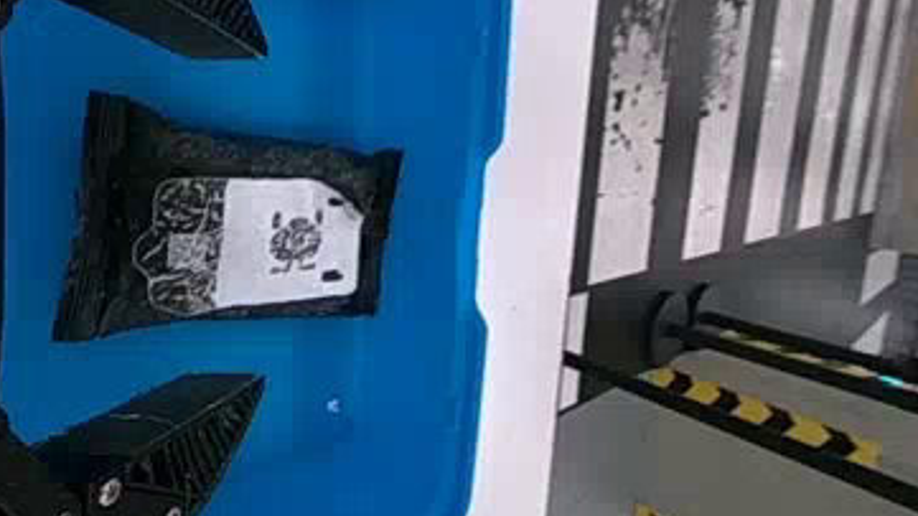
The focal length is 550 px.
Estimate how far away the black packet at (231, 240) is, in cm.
23.6
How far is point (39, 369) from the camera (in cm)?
20.8
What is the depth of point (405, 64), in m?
0.273
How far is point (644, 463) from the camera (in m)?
2.408
